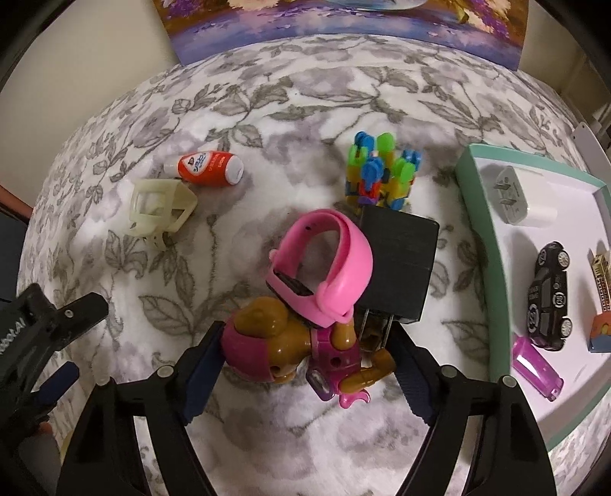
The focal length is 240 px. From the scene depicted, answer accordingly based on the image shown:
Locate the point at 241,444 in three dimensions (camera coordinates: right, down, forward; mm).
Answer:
(-40, 117, 113)

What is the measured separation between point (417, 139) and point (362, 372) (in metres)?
0.162

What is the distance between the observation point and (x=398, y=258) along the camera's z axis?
0.325 feet

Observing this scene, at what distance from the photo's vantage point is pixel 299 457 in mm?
107

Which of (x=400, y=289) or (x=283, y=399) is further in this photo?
(x=283, y=399)

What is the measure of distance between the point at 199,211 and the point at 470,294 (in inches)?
7.60

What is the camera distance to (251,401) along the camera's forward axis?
4.74 inches

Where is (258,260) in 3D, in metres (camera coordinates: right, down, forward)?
(-0.028, -0.001, 0.141)

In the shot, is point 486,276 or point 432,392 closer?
point 432,392

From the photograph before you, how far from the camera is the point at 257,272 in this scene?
0.140 m

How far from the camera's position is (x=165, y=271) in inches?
5.89

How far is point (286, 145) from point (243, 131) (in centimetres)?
4.4

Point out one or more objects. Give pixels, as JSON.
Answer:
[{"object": "pink band", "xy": [325, 267]}]

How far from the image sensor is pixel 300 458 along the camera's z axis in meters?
0.107

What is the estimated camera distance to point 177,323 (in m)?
0.139

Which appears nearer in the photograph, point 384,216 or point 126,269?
point 384,216

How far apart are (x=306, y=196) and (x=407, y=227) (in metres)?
0.071

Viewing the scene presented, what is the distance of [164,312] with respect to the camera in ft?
0.466
